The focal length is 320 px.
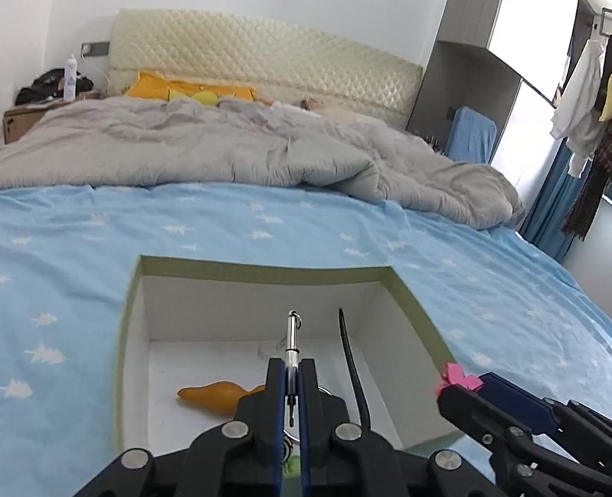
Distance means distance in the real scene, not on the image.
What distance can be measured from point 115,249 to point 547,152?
249.1 cm

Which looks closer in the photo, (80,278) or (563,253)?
(80,278)

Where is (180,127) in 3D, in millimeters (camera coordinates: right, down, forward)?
(-318, -322, 752)

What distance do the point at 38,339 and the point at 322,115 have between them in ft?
4.804

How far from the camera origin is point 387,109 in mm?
1758

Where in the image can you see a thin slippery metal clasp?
(291, 332)

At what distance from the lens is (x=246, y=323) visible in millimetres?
301

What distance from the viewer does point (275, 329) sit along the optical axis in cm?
31.8

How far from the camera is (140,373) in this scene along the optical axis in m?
0.215

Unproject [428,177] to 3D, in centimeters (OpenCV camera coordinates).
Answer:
(39.9, -23.8, 98.8)

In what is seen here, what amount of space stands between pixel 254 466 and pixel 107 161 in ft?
2.181

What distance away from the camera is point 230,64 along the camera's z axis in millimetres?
1417

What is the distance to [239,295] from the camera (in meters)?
0.276

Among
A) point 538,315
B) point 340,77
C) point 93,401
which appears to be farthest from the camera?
point 340,77

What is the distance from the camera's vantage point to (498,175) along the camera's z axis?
95.7cm

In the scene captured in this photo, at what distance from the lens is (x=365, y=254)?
54.1 cm

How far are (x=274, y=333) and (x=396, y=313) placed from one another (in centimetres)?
12.5

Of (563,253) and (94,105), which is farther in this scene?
(563,253)
